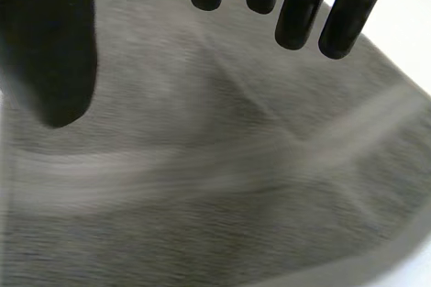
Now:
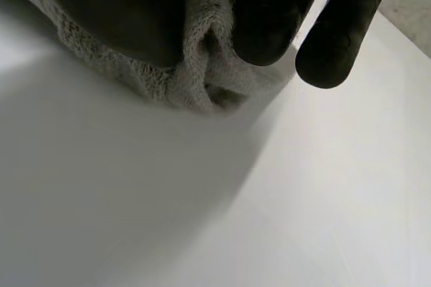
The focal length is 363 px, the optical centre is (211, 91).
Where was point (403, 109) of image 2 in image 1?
out of view
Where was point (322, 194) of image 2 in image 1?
out of view
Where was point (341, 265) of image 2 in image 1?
out of view
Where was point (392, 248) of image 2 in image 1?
out of view
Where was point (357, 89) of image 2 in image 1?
out of view
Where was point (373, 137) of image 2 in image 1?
out of view
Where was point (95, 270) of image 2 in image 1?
out of view
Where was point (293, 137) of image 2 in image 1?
out of view
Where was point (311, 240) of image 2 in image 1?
out of view
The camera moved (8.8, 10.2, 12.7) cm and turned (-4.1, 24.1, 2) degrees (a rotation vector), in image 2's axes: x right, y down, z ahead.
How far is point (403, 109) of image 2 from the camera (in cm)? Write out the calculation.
Same point in image 1: out of view, so can't triangulate
Depth ~ 33.8 cm
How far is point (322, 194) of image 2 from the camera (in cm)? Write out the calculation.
Same point in image 1: out of view, so can't triangulate
Depth ~ 18.5 cm
